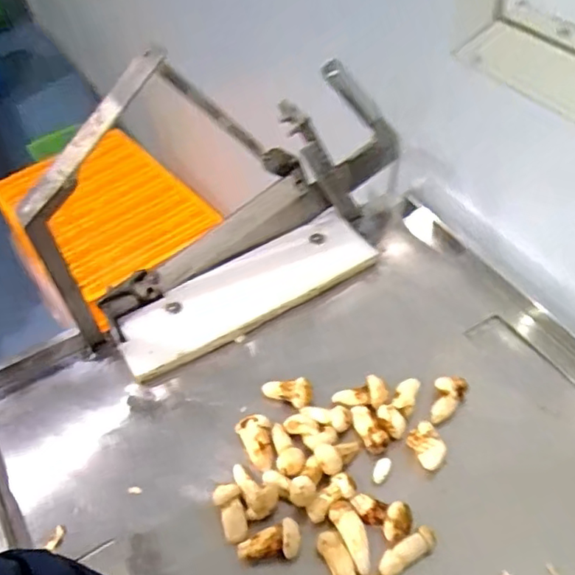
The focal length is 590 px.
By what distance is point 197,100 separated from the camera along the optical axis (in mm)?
544

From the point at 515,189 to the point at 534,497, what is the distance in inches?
13.31

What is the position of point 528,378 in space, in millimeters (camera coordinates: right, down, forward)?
(253, 96, 610)

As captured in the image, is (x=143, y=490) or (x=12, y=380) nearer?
(x=143, y=490)

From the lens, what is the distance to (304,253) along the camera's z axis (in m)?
0.724

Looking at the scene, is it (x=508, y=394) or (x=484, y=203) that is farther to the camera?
(x=484, y=203)

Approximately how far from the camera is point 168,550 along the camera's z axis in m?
0.505

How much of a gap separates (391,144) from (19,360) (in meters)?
0.502

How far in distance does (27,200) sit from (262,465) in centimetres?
31.8

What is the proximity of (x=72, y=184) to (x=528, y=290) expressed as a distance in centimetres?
51.6

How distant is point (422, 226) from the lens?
741 millimetres

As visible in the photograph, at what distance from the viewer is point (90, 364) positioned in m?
0.643

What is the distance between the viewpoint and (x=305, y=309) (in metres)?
0.684

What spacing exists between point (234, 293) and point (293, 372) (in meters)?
0.123

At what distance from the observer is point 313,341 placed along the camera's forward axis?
0.650 meters

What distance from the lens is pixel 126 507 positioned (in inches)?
20.92

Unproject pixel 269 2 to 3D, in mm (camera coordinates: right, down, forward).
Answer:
(-15, -240, 525)

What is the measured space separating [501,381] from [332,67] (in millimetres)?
374

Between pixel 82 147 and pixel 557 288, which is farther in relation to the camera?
pixel 557 288

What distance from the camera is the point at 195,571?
49.3 cm

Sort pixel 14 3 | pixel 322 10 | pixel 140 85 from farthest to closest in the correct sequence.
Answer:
pixel 14 3 → pixel 322 10 → pixel 140 85

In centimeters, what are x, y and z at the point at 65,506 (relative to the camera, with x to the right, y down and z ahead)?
(-20.9, 20.6, 53.5)

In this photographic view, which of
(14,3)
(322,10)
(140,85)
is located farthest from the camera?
(14,3)
